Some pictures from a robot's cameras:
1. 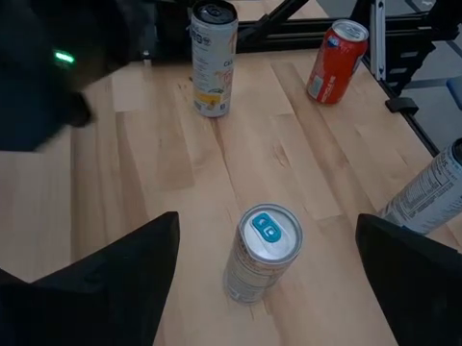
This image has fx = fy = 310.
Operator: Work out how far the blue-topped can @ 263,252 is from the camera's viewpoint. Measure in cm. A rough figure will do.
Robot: 23 cm.
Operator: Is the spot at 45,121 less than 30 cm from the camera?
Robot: Yes.
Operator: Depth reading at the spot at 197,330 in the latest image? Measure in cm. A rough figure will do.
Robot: 32 cm.
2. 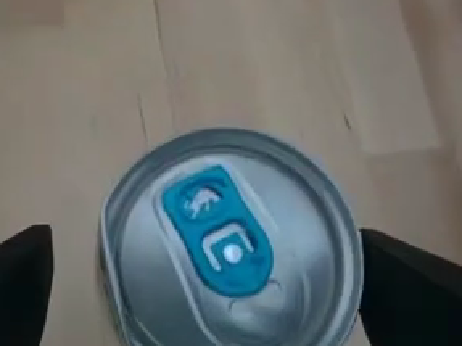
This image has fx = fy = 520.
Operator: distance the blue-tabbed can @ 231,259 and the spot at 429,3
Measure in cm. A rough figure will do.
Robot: 25 cm.
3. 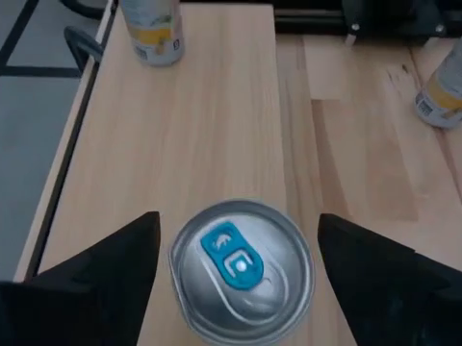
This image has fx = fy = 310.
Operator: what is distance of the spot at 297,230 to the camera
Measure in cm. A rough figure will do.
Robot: 12 cm.
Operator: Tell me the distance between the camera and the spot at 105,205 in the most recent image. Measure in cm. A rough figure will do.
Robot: 26 cm.
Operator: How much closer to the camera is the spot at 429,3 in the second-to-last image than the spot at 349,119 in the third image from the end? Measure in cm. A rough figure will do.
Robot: 22 cm.
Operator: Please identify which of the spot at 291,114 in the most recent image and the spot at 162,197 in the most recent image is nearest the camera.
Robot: The spot at 162,197 in the most recent image.
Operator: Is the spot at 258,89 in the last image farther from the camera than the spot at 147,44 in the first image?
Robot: No.
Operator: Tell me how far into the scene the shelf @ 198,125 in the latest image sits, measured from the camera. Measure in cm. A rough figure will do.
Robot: 30 cm.
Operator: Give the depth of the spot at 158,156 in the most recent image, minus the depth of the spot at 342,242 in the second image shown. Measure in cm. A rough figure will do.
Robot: 18 cm.
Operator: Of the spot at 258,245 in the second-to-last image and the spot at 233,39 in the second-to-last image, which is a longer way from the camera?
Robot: The spot at 233,39 in the second-to-last image.
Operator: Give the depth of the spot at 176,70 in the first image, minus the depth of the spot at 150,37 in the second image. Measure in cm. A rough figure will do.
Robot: 29 cm.
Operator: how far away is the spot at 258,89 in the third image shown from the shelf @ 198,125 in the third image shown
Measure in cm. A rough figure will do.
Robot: 8 cm.
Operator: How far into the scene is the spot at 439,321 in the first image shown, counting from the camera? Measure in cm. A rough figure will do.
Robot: 7 cm.
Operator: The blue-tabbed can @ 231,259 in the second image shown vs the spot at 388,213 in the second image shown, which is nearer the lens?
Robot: The blue-tabbed can @ 231,259 in the second image shown.
